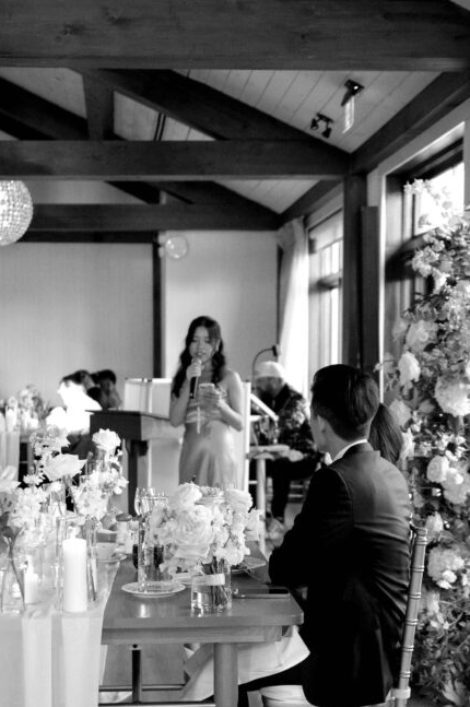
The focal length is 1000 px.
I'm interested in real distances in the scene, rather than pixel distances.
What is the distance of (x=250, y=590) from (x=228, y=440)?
270cm

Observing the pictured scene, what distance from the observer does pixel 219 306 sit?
11.9 m

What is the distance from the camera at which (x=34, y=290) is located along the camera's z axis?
517 inches

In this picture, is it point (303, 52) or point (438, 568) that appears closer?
point (438, 568)

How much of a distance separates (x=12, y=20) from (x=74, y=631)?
335 centimetres

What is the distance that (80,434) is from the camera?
860cm

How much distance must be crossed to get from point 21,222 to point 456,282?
17.1 ft

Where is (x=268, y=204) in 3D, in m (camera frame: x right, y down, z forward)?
(0.37, -1.63, 11.14)

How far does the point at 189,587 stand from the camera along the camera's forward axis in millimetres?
2711

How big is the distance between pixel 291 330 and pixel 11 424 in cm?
322

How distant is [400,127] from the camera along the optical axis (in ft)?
21.2

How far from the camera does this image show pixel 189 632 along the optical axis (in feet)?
7.90

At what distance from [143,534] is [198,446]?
8.36 ft

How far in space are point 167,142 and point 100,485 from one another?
572 cm

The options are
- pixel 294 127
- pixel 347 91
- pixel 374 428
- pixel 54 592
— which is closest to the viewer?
pixel 54 592

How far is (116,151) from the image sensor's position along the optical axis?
8494 millimetres

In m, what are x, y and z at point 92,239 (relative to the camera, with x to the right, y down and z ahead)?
(-1.84, -1.46, 13.07)

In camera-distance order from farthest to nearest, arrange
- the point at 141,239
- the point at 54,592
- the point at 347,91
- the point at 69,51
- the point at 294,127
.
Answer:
the point at 141,239 > the point at 294,127 > the point at 347,91 > the point at 69,51 > the point at 54,592

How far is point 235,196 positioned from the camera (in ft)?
37.1

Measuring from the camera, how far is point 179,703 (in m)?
2.61

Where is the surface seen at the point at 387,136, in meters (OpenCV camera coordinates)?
(1.02, -1.45, 6.82)

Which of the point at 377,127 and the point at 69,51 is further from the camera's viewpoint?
the point at 377,127

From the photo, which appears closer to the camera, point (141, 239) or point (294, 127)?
point (294, 127)
